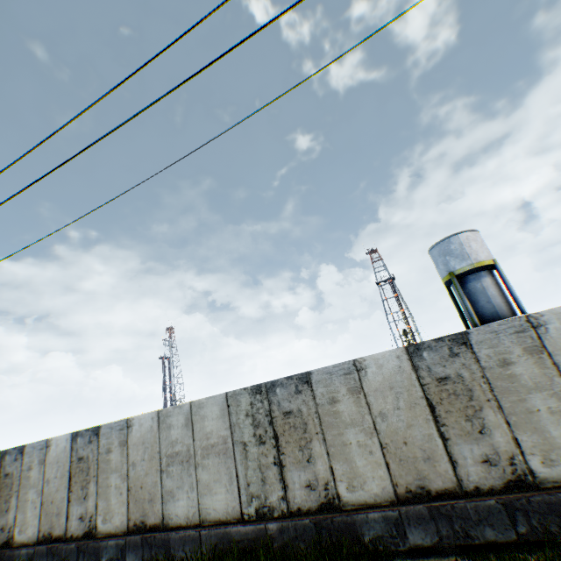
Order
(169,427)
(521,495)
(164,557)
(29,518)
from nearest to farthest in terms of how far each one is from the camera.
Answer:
(521,495) → (164,557) → (169,427) → (29,518)

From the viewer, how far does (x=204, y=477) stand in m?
7.39

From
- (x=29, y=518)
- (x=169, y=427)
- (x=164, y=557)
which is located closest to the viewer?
(x=164, y=557)

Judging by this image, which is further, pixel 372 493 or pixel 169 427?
pixel 169 427

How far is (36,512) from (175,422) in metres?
5.99

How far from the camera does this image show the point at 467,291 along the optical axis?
22359 mm

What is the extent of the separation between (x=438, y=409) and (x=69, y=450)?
11299 millimetres

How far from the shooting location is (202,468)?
7488 millimetres

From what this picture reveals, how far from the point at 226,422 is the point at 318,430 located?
2.56 meters

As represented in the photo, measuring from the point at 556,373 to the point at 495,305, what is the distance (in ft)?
62.5

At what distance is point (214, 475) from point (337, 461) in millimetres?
3319

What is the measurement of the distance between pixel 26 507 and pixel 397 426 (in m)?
12.2

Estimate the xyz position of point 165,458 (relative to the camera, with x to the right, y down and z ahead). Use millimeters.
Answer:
(-3275, 5068, 7969)

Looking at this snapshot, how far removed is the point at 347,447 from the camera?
6379 millimetres

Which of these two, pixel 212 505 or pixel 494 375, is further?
pixel 212 505

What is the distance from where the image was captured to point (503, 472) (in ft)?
17.4

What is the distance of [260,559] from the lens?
5.71 metres

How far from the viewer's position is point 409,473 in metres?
5.82

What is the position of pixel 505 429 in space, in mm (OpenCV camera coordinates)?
(4387, 2916, 5473)

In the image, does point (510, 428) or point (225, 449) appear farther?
point (225, 449)

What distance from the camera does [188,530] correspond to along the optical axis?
7.11 m

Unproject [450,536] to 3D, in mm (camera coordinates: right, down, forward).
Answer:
(3212, 4831, 5285)

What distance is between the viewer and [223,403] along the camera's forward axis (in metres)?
7.81
